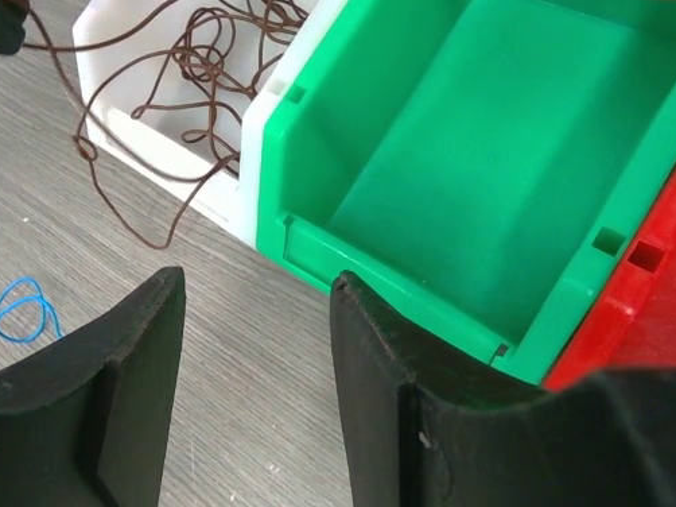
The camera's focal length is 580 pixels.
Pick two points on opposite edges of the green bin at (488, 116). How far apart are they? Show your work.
Physical size ≈ 12.0 cm
Edge pixels: (345, 7), (655, 196)
Size in pixels = √((655 − 345)² + (196 − 7)²) = 363 px
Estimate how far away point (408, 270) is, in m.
0.26
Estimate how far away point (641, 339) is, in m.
0.21
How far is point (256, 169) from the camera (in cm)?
22.9
